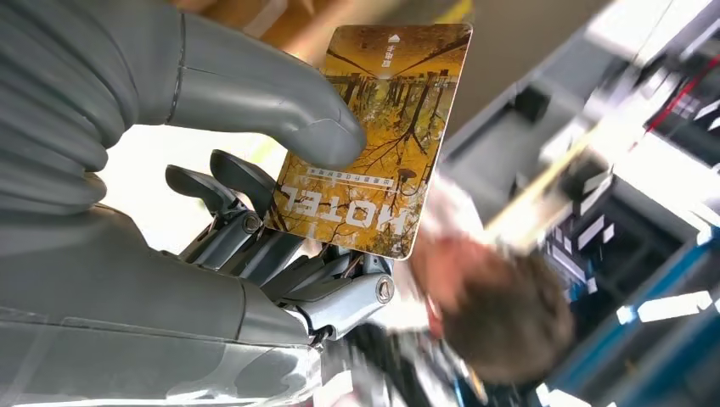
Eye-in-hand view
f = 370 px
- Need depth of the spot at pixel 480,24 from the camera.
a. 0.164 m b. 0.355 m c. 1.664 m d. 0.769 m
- b
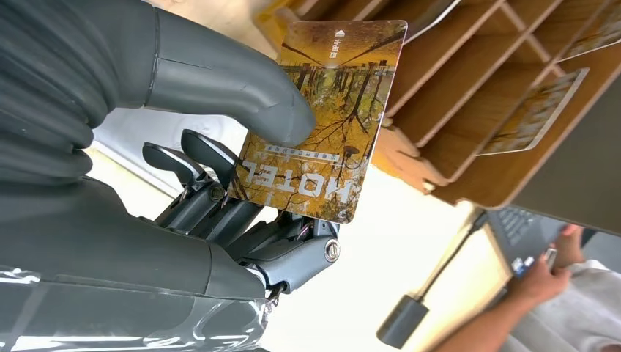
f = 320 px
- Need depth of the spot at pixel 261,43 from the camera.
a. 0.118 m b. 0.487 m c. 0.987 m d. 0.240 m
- d
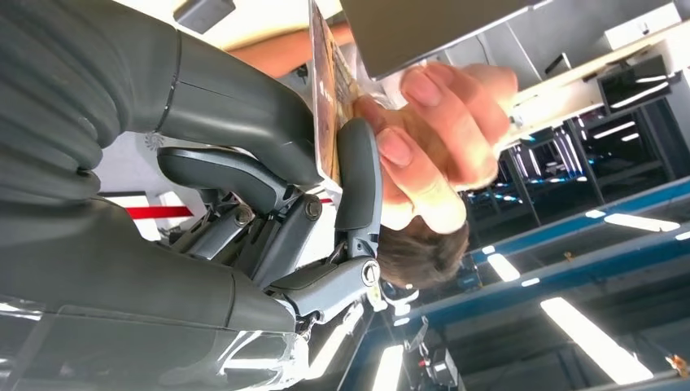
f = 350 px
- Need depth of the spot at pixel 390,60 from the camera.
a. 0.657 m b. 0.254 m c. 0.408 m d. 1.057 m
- b
